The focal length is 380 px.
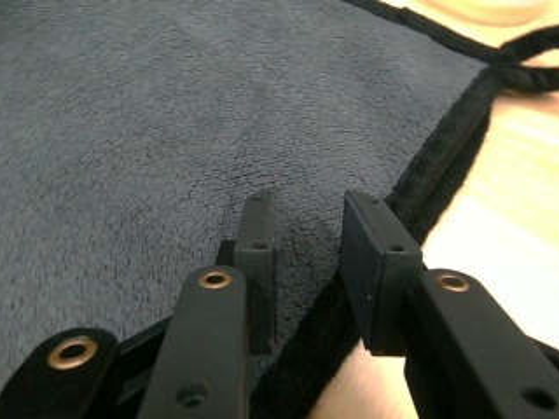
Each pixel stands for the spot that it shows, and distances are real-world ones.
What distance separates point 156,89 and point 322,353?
0.11m

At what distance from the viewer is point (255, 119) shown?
0.13 metres

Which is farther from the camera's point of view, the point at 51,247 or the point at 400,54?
the point at 400,54

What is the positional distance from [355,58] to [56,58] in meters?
0.12

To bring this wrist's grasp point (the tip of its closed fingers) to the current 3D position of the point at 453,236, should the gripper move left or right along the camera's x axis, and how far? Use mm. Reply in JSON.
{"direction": "right", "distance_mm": 45}

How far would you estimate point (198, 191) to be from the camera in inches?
4.25

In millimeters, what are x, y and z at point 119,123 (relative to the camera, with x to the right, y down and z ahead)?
(-53, -29, 126)

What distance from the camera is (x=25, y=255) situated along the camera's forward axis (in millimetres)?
96

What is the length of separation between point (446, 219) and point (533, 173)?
5.1 cm

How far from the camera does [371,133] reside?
123mm

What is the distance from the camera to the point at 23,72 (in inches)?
5.56

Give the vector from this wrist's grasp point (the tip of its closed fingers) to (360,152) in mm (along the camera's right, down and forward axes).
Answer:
(16, -24, 7)

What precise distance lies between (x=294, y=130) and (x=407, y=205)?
45 mm

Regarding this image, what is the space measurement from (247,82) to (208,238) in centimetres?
6.7

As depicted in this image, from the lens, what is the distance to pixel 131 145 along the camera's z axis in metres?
0.12

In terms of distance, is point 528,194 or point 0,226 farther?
point 528,194

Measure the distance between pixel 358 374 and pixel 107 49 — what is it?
0.15 m

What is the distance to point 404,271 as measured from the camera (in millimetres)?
69

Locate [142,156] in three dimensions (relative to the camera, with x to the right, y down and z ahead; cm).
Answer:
(-4.2, -1.6, 11.6)

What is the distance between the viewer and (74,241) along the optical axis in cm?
9.9

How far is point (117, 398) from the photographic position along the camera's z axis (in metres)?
0.06

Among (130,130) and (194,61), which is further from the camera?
(194,61)

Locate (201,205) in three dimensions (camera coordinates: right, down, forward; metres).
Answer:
(-0.021, -0.001, 0.105)

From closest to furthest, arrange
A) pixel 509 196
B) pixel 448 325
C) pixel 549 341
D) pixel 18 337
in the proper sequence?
pixel 448 325
pixel 18 337
pixel 549 341
pixel 509 196

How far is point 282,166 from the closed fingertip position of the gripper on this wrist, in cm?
2.2

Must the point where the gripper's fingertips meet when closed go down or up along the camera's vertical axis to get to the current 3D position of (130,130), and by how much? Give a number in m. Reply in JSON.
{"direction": "up", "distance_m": 0.032}

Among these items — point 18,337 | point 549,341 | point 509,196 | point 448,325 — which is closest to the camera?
point 448,325
